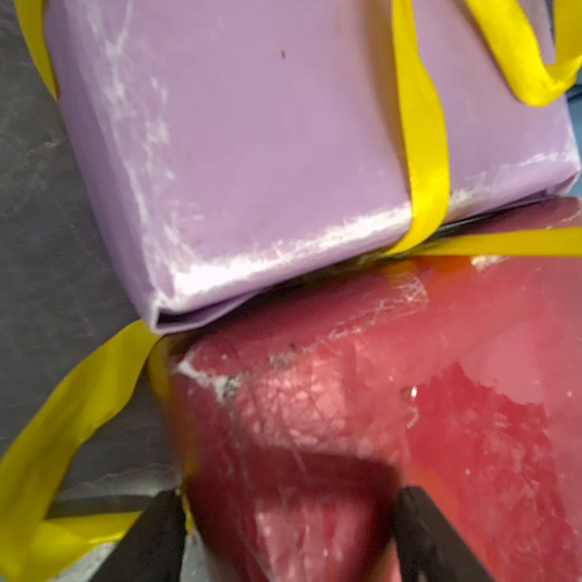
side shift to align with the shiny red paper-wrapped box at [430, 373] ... 37 mm right
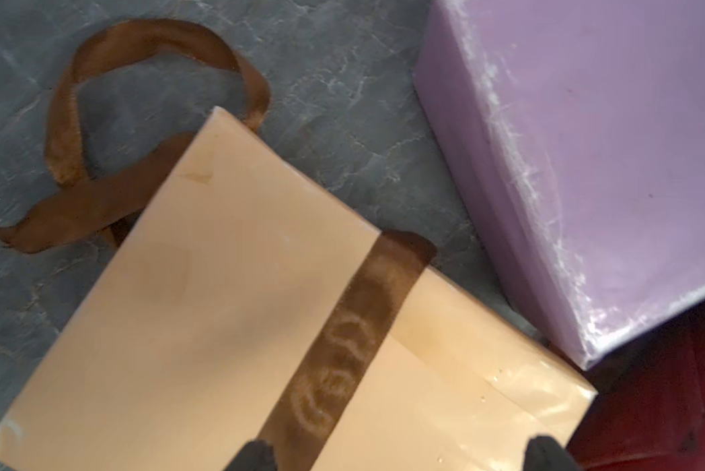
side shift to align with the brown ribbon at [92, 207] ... 128 mm left
